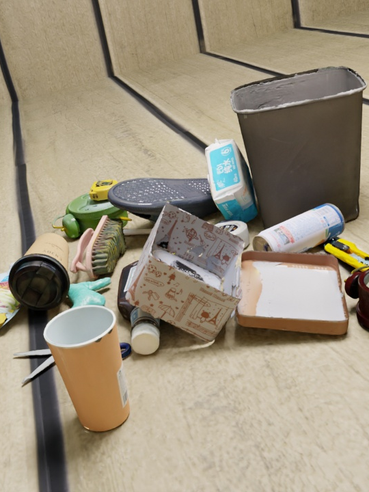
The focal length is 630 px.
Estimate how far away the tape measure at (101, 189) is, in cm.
120.6
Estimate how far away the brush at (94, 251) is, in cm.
105.2
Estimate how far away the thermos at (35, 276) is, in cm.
97.5
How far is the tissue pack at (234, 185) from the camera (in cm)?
108.7
